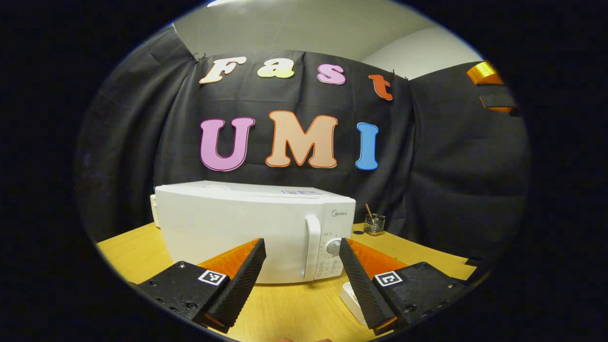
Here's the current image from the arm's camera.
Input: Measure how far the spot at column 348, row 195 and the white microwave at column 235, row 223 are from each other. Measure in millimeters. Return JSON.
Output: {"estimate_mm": 645}
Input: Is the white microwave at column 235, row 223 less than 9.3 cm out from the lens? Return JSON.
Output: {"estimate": false}
